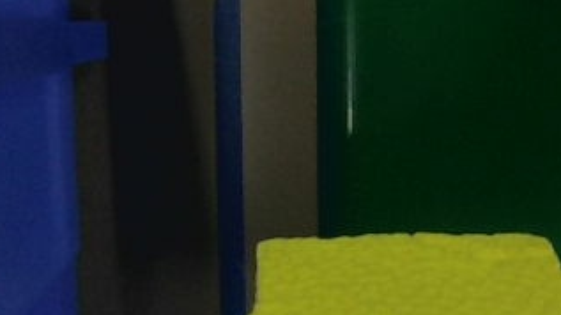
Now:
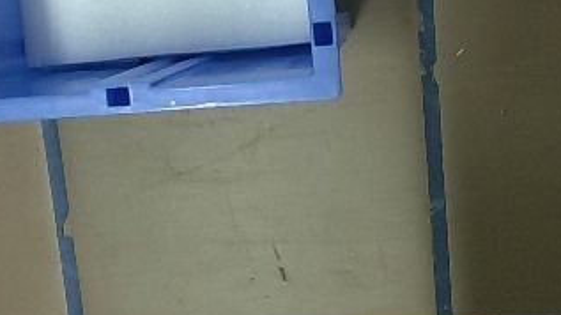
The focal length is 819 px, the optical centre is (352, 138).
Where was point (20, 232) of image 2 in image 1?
out of view
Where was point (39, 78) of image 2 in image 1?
out of view
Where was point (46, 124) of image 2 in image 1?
out of view
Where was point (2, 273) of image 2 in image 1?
out of view
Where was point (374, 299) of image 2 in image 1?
out of view
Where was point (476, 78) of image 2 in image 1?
out of view
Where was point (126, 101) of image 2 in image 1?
out of view
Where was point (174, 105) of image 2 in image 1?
out of view
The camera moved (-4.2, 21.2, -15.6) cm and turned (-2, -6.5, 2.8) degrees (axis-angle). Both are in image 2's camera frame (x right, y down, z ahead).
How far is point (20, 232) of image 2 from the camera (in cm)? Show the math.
Match in image 1: out of view, so can't triangulate
Depth by eye ≈ 53.5 cm
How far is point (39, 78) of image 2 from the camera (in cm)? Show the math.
Match in image 1: out of view, so can't triangulate
Depth by eye ≈ 45.3 cm
